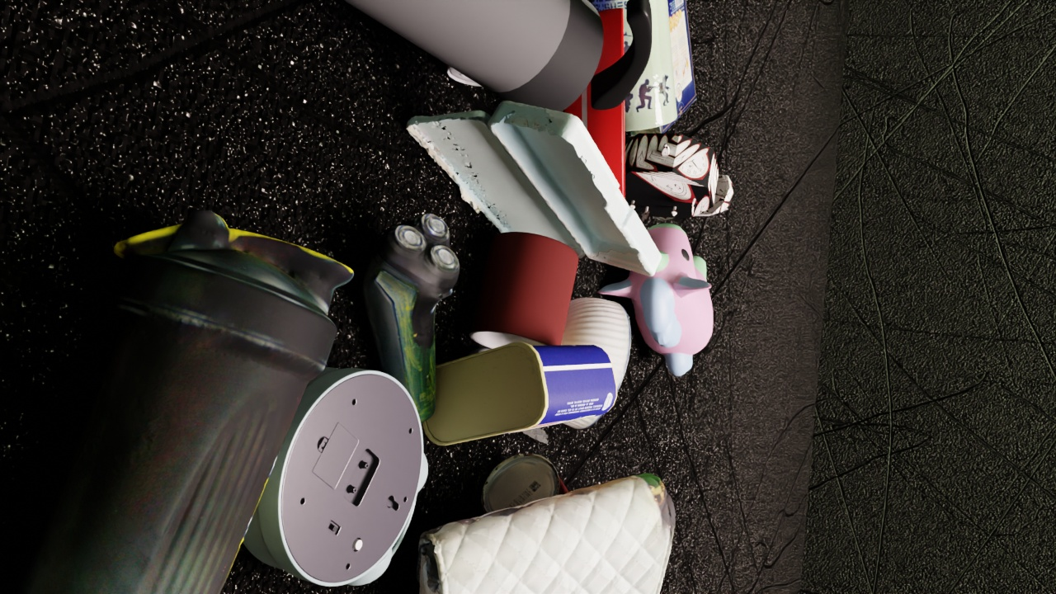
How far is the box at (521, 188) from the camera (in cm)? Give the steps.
Endpoints: (409, 121), (660, 268)
Physical span ≈ 21.6 cm
Apparent span = √((660 − 409)² + (268 − 121)²) = 291 px
Focal length ≈ 760 px
Depth = focal length × physical span ÷ apparent span = 760 × 21.6 ÷ 291 = 56.4 cm
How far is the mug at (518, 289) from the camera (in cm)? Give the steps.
Endpoints: (515, 232), (489, 346)
Physical span ≈ 9.6 cm
Apparent span = √((515 − 489)² + (346 − 232)²) = 117 px
Depth = focal length × physical span ÷ apparent span = 760 × 9.6 ÷ 117 = 62.4 cm
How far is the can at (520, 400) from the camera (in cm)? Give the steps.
Endpoints: (423, 423), (616, 386)
Physical span ≈ 14.2 cm
Apparent span = √((616 − 423)² + (423 − 386)²) = 197 px
Depth = focal length × physical span ÷ apparent span = 760 × 14.2 ÷ 197 = 54.8 cm
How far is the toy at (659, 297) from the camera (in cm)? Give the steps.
Endpoints: (608, 284), (687, 372)
Physical span ≈ 13.9 cm
Apparent span = √((687 − 608)² + (372 − 284)²) = 118 px
Depth = focal length × physical span ÷ apparent span = 760 × 13.9 ÷ 118 = 89.5 cm
